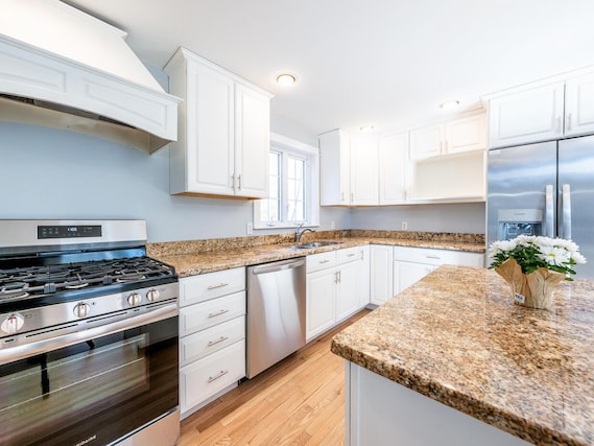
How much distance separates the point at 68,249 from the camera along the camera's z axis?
4.80 ft

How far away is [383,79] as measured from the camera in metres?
2.12

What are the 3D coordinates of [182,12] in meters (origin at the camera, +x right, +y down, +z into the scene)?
(-0.64, -1.17, 1.41)

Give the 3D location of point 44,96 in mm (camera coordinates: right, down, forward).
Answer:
(-1095, -546, 1081)

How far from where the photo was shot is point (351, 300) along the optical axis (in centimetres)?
284

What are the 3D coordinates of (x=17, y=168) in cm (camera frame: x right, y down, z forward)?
(-153, -30, 136)

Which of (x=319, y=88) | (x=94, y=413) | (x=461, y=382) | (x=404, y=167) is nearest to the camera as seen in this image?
(x=461, y=382)

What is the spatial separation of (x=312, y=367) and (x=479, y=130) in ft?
9.22

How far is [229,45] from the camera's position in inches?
66.3

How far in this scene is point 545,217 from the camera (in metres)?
2.05

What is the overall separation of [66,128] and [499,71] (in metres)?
3.05

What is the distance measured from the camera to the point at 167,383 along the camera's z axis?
49.8 inches

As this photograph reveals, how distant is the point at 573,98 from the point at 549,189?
73 cm

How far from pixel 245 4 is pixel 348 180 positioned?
7.46ft

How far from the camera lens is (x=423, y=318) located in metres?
0.78

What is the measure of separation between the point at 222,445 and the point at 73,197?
5.46 ft

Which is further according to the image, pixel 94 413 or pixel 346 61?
pixel 346 61

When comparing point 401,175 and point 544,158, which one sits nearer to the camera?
point 544,158

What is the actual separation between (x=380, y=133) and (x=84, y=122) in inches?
121

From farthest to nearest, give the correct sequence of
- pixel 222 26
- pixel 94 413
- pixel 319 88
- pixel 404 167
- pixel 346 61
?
pixel 404 167 > pixel 319 88 > pixel 346 61 > pixel 222 26 > pixel 94 413

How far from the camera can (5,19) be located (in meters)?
1.07

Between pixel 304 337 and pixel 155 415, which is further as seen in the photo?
pixel 304 337

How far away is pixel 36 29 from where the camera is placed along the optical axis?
1.14m
